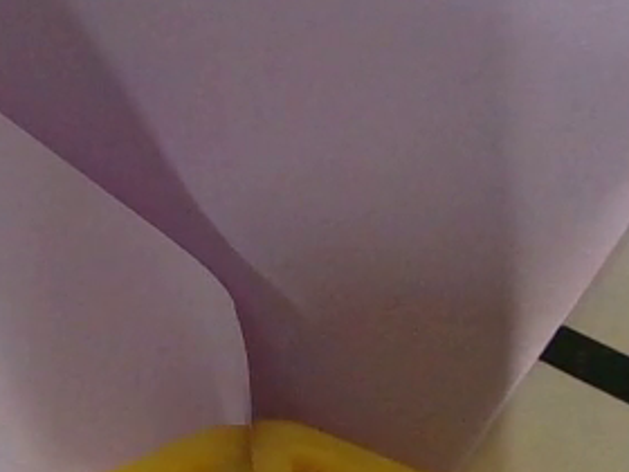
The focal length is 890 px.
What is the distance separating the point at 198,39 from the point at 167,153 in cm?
1.4

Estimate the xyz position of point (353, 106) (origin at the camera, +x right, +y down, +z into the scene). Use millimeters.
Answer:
(4, -14, 92)

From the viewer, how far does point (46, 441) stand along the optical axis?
10.6cm

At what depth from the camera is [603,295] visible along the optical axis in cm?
8.4

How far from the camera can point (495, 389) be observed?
0.089 meters

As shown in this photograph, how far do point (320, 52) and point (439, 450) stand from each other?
0.138ft

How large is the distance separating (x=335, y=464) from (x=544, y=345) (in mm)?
23

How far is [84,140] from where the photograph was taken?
0.339ft

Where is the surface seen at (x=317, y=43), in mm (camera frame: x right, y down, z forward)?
(0, -20, 94)

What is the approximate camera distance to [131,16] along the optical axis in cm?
10.1

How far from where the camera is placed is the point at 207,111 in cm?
9.8

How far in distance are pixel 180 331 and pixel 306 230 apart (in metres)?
0.018

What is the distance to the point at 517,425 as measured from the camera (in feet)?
0.289

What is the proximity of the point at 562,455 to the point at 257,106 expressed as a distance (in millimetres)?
46

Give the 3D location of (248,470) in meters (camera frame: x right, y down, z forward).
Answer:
(-0.006, 0.021, 0.080)

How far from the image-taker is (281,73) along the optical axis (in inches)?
3.75

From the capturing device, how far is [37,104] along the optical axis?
0.346 ft
